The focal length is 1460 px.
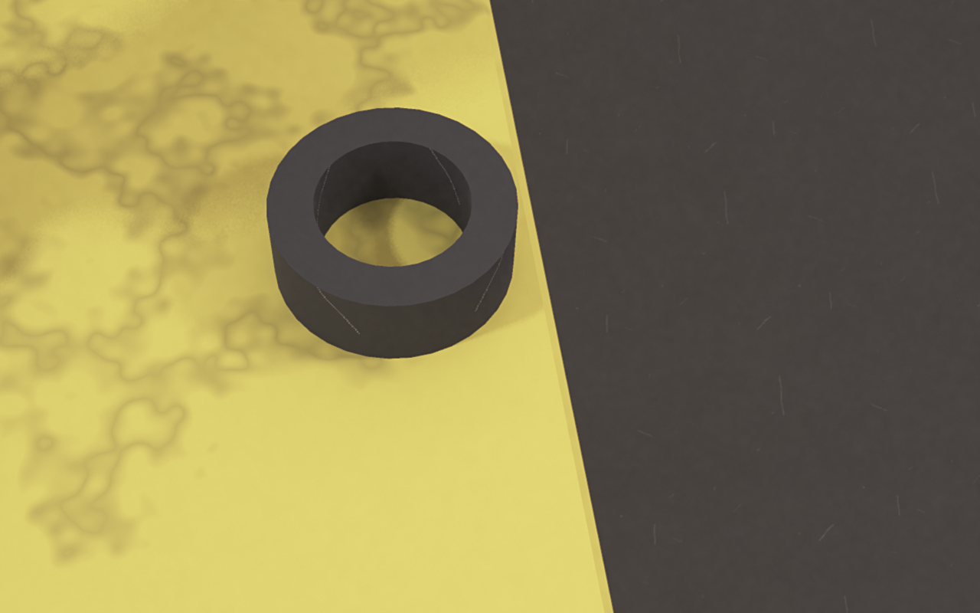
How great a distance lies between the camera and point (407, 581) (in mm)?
270

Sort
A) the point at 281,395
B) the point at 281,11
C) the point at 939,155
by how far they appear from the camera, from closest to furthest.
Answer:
the point at 281,395, the point at 281,11, the point at 939,155

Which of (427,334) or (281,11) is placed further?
(281,11)

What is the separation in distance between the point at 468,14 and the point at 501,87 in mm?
24

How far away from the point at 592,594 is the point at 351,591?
0.044m

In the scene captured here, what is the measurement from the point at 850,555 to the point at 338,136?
0.755m

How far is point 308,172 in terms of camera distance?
0.980 ft

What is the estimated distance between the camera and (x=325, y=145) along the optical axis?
303 millimetres

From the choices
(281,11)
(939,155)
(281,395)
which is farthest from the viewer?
(939,155)

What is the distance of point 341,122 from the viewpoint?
12.06 inches

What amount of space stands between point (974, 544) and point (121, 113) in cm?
80.0

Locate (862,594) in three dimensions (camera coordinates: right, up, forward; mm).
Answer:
(245, -189, 964)

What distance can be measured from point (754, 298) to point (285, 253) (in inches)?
33.10

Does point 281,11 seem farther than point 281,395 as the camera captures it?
Yes

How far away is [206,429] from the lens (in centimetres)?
28.6

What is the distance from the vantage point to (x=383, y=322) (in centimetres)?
28.6

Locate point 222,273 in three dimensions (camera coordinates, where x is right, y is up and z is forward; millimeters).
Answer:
(-56, 7, 307)

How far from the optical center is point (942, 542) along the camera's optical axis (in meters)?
0.987

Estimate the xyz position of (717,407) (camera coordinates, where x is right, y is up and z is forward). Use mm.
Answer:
(162, -71, 1040)

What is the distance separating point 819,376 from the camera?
105.7cm

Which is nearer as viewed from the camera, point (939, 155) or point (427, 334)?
point (427, 334)

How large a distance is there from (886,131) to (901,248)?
118 millimetres

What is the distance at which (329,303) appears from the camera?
285 mm
